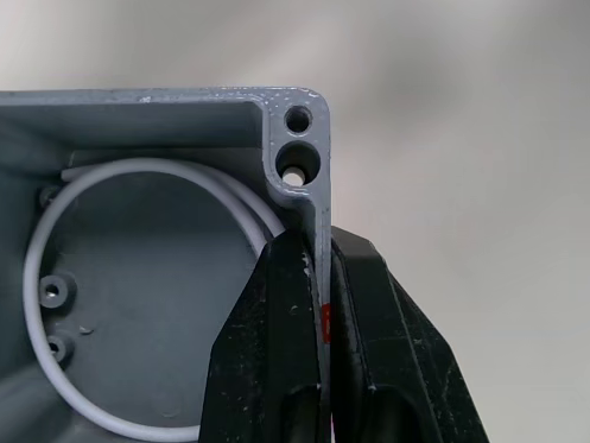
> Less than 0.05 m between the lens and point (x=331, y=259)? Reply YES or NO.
NO
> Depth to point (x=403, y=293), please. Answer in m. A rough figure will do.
0.07 m
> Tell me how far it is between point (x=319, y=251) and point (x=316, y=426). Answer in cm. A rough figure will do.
3 cm
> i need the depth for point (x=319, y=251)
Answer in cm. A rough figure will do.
8 cm
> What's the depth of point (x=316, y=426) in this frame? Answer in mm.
62 mm
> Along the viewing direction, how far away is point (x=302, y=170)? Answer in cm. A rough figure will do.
8 cm
